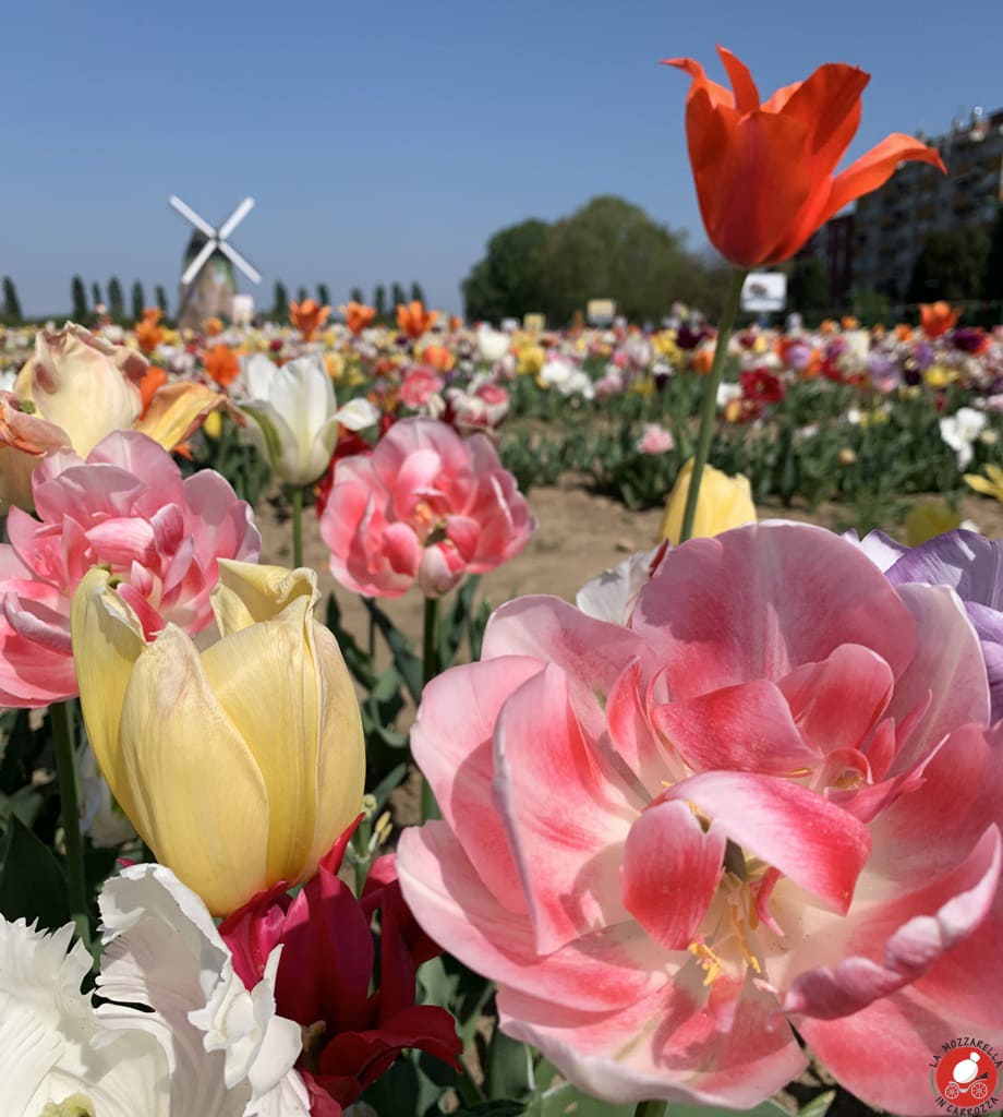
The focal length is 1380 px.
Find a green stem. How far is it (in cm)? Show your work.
Location: (712, 396)
Endpoints: (685, 537), (738, 268)
Size in the image = √((738 − 685)² + (537 − 268)²) = 274 px
True size ≈ 8.0 cm
Depth = focal length × true size ÷ size in the image = 1380 × 8.0 ÷ 274 = 40.3 cm
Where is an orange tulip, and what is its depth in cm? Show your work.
Location: (781, 156)
Endpoints: (693, 170), (930, 147)
Size in the image = √((930 − 693)² + (170 − 147)²) = 238 px
True size ≈ 6.7 cm
Depth = focal length × true size ÷ size in the image = 1380 × 6.7 ÷ 238 = 38.8 cm
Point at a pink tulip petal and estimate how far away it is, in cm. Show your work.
Location: (666, 1044)
Endpoints: (503, 1029), (807, 1060)
Size in the image = √((807 − 503)² + (1060 − 1029)²) = 306 px
True size ≈ 5.0 cm
Depth = focal length × true size ÷ size in the image = 1380 × 5.0 ÷ 306 = 22.5 cm
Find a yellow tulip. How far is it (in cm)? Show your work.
Location: (225, 730)
Endpoints: (100, 568), (299, 880)
Size in the image = √((299 − 100)² + (880 − 568)²) = 370 px
True size ≈ 6.4 cm
Depth = focal length × true size ÷ size in the image = 1380 × 6.4 ÷ 370 = 23.9 cm
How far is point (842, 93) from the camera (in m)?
0.371
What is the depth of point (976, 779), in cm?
22.9
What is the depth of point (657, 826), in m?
0.228
